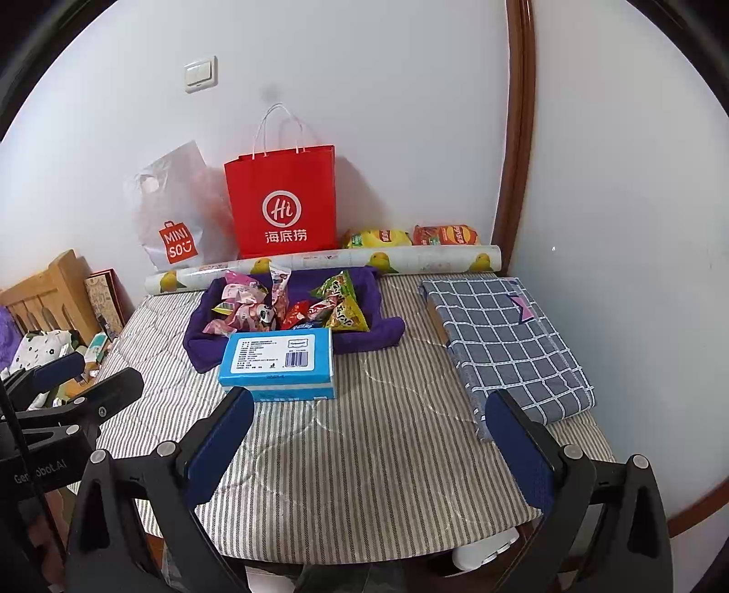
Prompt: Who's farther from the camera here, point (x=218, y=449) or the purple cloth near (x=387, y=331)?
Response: Checking point (x=218, y=449) against the purple cloth near (x=387, y=331), the farther from the camera turns out to be the purple cloth near (x=387, y=331).

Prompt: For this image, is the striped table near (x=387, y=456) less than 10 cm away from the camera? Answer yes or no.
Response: no

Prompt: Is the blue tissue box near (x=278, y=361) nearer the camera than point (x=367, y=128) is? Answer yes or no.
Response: yes

